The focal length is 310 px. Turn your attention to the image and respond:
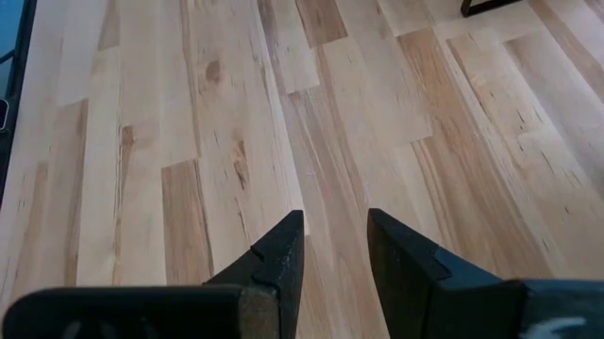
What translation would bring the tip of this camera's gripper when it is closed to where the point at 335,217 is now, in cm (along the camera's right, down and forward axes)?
(1.3, 2.1, 15.0)

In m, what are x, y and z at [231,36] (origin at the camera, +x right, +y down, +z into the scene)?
(-0.088, -0.156, 0.355)

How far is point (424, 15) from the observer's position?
32.0 cm

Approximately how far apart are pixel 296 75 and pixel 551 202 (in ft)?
0.821

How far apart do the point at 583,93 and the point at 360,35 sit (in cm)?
20.7

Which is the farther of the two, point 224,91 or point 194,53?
point 194,53

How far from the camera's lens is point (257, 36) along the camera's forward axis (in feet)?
1.144

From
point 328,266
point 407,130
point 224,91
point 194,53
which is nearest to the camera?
point 328,266

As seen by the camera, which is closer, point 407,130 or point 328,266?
point 328,266

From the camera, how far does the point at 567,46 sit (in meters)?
0.280

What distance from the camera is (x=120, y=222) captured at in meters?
0.292

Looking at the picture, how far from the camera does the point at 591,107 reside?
0.256 meters

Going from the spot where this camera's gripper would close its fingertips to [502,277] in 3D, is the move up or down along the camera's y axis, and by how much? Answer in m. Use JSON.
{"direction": "down", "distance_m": 0.060}

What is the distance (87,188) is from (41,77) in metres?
0.190

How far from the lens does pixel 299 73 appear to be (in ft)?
1.049

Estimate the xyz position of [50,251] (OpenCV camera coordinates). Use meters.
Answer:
(-0.248, 0.079, 0.292)

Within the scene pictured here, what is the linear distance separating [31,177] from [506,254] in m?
0.463

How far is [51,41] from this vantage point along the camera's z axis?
40.6 centimetres

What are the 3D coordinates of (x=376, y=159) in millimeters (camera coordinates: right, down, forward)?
(61, -9, 272)

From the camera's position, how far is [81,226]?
0.297 meters

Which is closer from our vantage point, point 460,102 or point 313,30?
point 460,102

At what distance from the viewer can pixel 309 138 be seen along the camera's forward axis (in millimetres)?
290

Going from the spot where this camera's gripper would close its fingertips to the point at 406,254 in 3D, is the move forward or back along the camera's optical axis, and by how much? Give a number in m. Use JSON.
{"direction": "back", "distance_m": 0.037}

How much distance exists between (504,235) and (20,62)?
0.587 meters

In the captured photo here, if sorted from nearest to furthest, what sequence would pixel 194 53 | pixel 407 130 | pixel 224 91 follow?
pixel 407 130 < pixel 224 91 < pixel 194 53

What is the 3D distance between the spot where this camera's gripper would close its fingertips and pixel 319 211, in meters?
0.155

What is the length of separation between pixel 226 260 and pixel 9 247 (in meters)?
0.231
